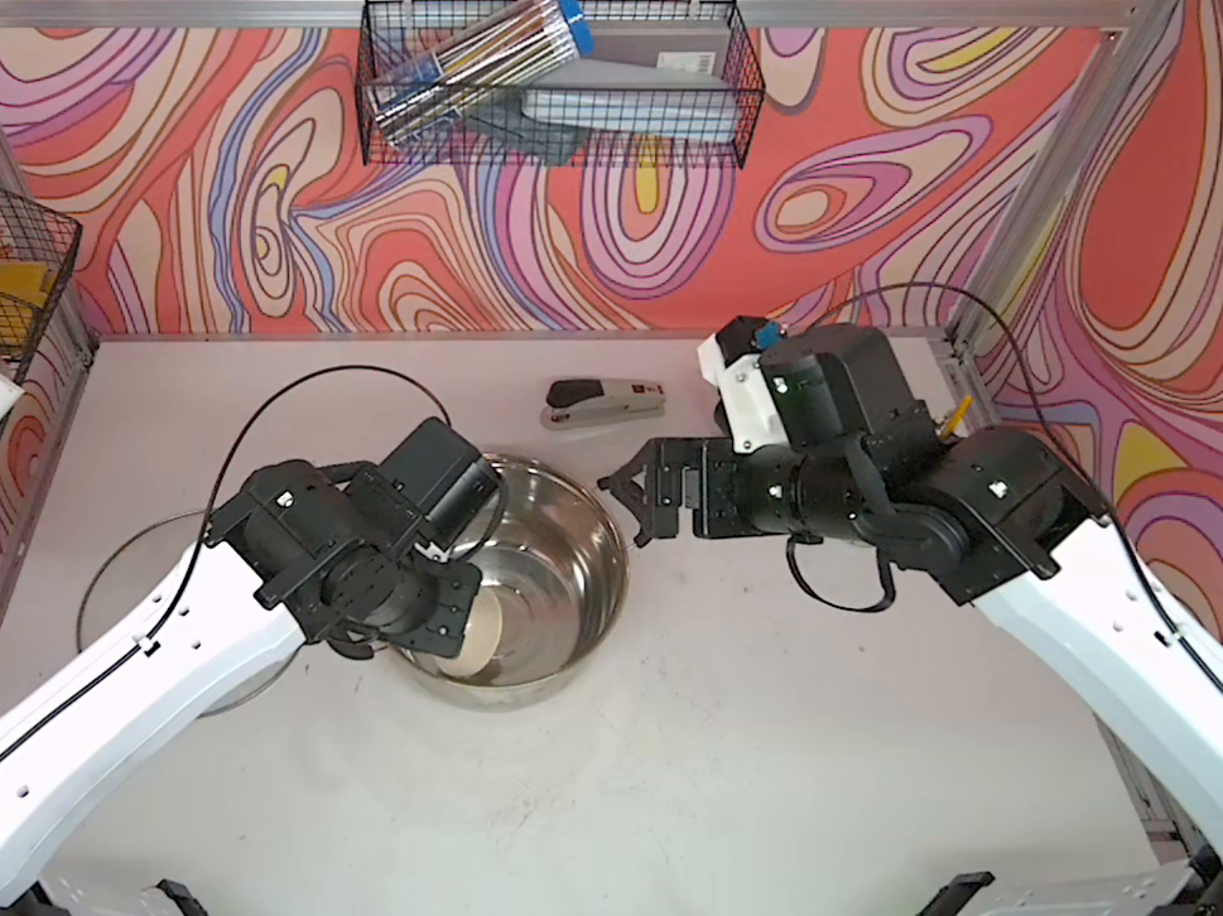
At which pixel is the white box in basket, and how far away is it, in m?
(659, 78), 0.900 m
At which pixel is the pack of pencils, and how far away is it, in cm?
(550, 30), 79.1 cm
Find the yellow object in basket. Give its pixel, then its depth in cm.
(1, 302), 79.0 cm
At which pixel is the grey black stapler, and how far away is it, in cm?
(569, 403), 110.3 cm
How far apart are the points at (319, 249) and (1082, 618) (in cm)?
93.1
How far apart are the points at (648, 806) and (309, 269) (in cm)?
74.3
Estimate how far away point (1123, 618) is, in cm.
42.8
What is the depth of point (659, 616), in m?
0.971
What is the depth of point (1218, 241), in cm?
83.5
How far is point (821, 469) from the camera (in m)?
0.543
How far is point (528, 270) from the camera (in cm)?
119.2
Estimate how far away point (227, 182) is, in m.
1.085
